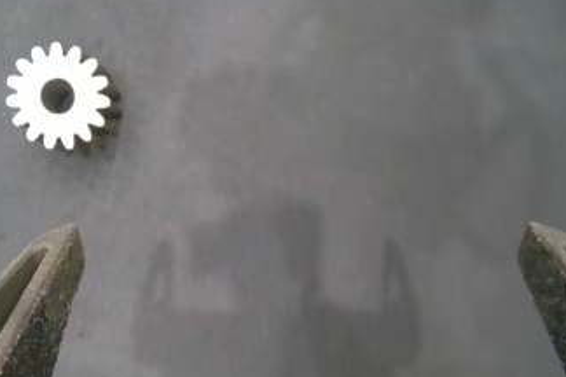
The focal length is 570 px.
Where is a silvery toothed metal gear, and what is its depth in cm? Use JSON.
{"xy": [63, 98], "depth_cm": 24.5}
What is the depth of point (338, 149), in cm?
25.7
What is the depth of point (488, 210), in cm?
26.0
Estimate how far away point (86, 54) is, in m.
0.252
